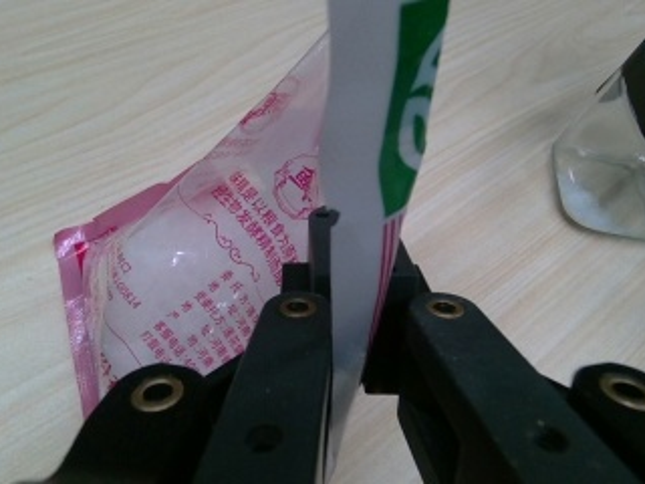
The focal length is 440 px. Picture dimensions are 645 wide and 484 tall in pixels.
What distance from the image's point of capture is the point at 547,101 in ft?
1.03

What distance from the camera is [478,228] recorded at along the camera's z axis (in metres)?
0.25

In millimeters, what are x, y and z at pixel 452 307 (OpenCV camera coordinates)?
(23, 12, 77)

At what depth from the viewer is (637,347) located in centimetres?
22.7

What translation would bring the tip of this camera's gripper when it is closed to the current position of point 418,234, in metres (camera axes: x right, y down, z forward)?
(0.044, -0.006, 0.129)

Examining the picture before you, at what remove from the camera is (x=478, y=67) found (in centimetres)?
32.3

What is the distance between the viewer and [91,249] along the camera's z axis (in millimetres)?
200

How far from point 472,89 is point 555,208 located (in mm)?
103

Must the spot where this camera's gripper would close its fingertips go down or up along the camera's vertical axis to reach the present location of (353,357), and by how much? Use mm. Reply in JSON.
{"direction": "down", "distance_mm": 19}

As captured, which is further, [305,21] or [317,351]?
[305,21]

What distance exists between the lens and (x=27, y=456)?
6.43 inches

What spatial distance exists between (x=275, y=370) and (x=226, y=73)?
0.26 meters

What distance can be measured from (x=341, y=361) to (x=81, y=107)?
243mm

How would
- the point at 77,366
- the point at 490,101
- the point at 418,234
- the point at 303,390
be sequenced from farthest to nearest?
the point at 490,101
the point at 418,234
the point at 77,366
the point at 303,390

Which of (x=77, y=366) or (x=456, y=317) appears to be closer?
(x=456, y=317)

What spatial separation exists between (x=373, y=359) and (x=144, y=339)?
89 millimetres

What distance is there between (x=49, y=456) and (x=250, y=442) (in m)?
0.16

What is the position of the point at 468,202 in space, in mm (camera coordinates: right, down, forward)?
(85, -23, 257)

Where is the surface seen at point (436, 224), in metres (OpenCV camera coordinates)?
(0.064, -0.010, 0.246)

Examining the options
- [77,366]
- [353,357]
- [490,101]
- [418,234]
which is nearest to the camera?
[353,357]

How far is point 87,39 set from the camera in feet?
0.91

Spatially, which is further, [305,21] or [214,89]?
[305,21]

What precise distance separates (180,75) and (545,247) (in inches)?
9.55

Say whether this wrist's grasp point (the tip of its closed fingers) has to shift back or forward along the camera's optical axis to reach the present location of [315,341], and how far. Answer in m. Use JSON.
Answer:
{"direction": "back", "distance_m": 0.044}

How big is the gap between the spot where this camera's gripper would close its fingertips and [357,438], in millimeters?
109

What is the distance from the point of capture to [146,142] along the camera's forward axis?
0.24 m

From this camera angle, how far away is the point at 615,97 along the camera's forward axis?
9.23 inches
